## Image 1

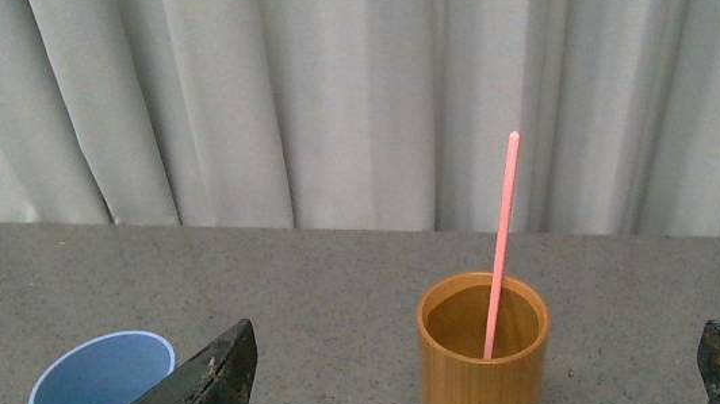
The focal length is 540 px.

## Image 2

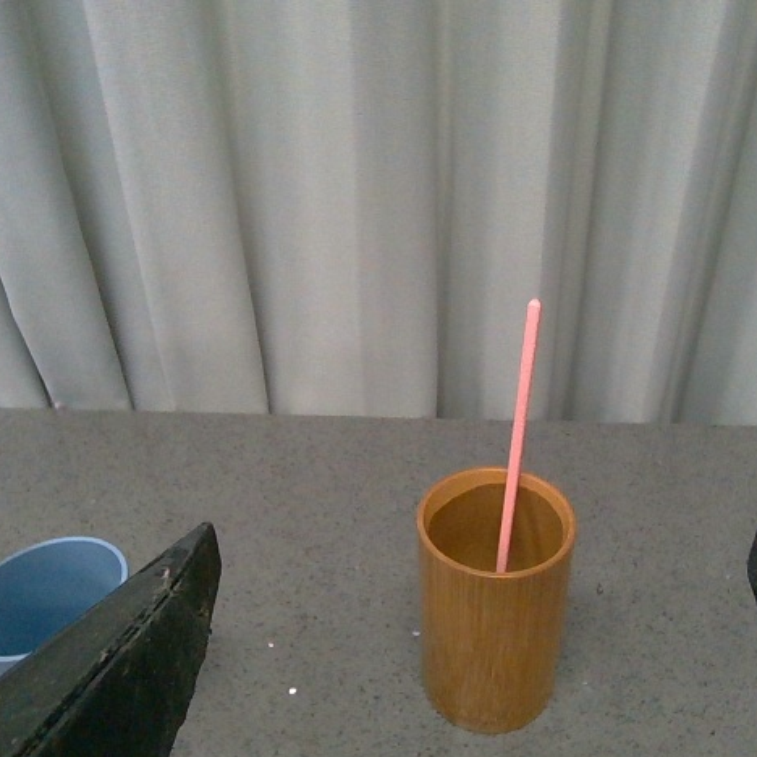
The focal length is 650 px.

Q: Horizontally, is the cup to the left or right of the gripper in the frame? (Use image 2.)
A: left
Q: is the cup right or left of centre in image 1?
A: right
